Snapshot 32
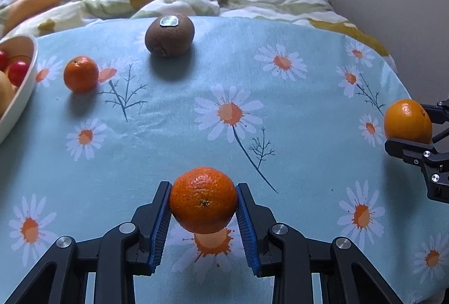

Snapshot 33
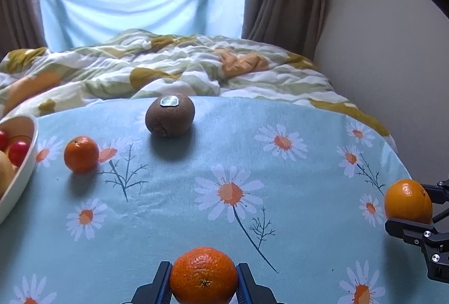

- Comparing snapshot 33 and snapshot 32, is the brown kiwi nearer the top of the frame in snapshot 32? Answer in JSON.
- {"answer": "yes"}
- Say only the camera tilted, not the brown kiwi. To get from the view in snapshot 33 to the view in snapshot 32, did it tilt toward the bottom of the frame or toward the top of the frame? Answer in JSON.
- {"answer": "toward the bottom of the frame"}
